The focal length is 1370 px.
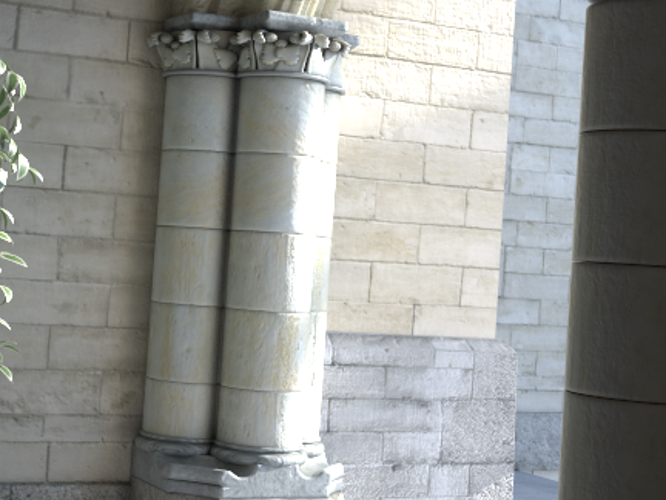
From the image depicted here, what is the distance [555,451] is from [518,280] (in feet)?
3.07

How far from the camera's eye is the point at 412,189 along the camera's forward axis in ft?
15.4

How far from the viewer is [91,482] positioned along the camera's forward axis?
13.5 ft

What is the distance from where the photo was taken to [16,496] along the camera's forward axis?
13.1 ft

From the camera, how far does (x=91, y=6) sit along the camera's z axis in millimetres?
4073

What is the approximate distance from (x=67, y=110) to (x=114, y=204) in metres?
0.32

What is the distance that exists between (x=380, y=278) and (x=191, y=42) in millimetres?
1090

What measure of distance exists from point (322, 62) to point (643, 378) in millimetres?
1888

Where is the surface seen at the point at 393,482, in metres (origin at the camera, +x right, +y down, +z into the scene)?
(0.20, 0.77, 4.63)

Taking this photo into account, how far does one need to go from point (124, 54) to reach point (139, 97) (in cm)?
14

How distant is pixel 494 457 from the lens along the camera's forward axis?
4840 millimetres

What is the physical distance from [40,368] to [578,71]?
434 cm

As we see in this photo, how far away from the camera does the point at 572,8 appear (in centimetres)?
750

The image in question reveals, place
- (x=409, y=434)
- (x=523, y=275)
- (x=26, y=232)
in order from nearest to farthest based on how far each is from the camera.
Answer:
(x=26, y=232), (x=409, y=434), (x=523, y=275)

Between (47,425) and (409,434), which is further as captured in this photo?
(409,434)

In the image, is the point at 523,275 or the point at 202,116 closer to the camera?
the point at 202,116

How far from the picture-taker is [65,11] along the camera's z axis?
13.2 ft

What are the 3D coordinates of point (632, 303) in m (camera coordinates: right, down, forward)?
(0.51, 0.09, 2.42)

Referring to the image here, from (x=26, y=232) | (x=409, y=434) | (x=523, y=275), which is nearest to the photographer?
(x=26, y=232)

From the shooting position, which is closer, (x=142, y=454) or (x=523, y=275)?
(x=142, y=454)

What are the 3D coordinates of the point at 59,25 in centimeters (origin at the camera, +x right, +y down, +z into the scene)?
(-82, -67, 402)

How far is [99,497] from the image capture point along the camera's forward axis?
162 inches

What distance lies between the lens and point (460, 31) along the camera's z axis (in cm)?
477
